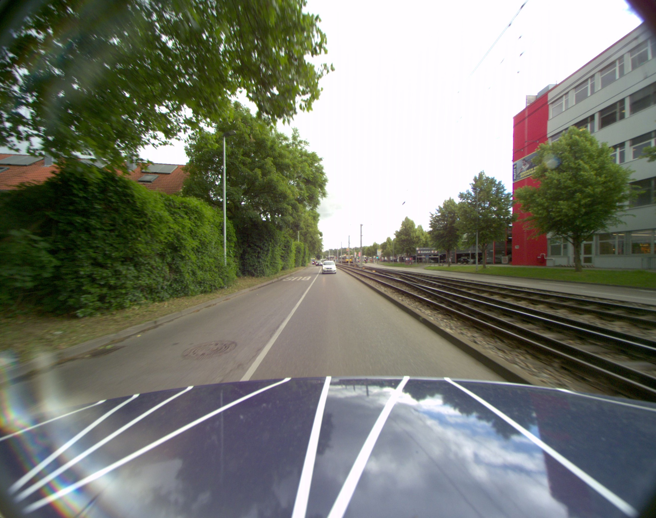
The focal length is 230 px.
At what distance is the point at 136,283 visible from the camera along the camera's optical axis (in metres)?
6.75

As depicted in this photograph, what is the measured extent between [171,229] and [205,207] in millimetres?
4223

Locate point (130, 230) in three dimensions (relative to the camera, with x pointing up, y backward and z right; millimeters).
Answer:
(881, -6490, -5601)

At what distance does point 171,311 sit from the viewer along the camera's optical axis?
285 inches

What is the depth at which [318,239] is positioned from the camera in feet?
168

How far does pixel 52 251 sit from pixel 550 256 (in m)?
41.9

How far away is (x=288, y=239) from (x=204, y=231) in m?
20.2

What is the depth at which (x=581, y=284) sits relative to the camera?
657 inches

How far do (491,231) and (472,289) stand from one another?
24916mm

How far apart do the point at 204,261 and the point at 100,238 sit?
3854mm

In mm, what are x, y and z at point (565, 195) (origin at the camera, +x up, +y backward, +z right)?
(5277, -18544, 19031)

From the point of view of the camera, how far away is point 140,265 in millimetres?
6854

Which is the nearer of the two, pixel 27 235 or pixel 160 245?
pixel 27 235

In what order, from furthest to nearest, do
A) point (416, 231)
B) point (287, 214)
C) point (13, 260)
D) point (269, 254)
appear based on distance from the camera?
point (416, 231)
point (269, 254)
point (287, 214)
point (13, 260)

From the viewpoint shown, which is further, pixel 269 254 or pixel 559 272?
pixel 559 272

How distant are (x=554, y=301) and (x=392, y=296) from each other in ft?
18.5

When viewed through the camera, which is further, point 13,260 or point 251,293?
point 251,293

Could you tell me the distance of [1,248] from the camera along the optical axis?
17.4 feet

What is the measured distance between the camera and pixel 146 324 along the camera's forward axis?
5.90 m

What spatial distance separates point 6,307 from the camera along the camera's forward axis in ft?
17.1

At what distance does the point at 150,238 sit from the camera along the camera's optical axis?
23.7 feet

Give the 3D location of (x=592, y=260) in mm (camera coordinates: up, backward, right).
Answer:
(144, -24831, 28364)

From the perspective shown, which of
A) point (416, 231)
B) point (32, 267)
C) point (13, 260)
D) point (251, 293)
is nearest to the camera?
point (13, 260)
